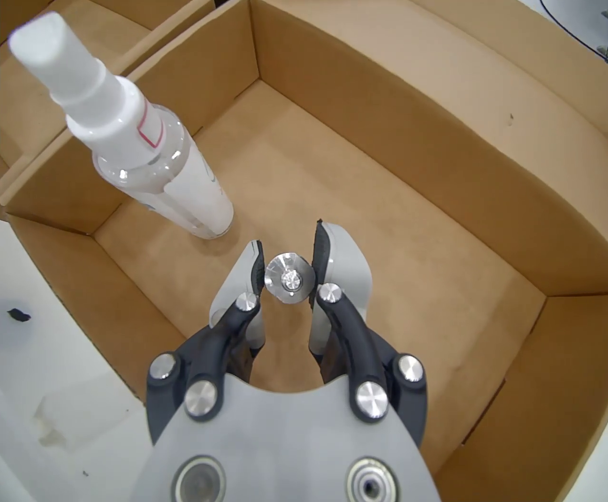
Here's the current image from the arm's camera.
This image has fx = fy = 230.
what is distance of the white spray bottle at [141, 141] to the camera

around 7.6 cm

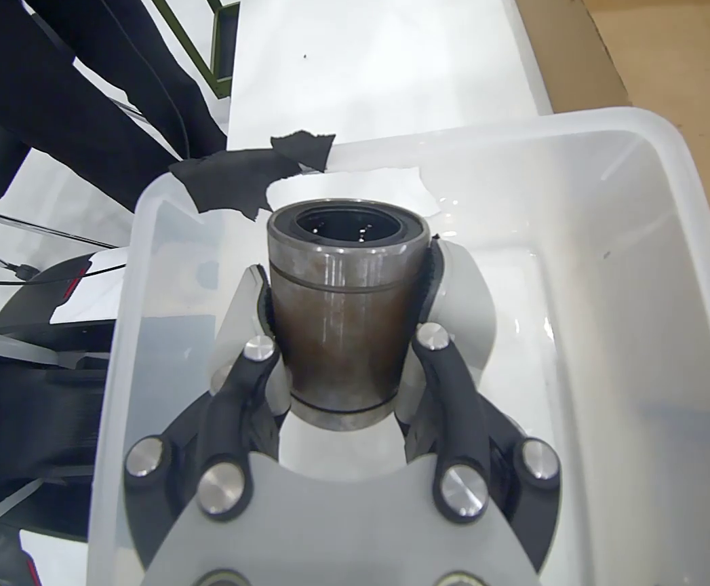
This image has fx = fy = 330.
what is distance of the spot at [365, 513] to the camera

around 5.8 cm

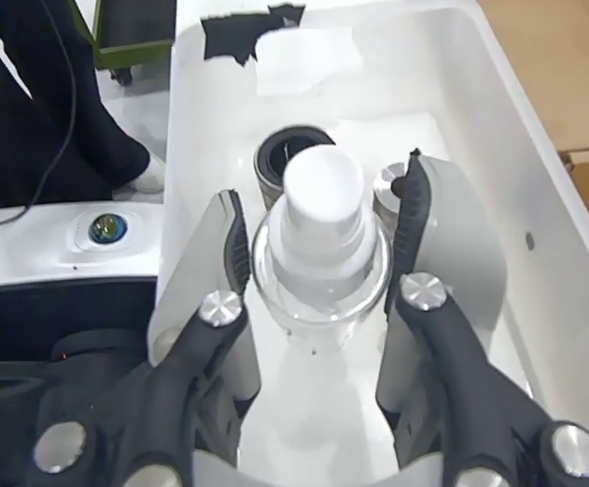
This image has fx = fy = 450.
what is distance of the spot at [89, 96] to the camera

around 84.2 cm

